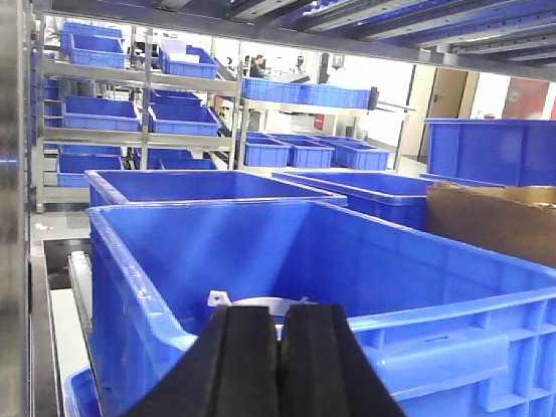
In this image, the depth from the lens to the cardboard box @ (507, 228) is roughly 69 centimeters.
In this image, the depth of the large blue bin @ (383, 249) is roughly 59 centimeters.
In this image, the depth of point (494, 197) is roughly 72 centimeters.
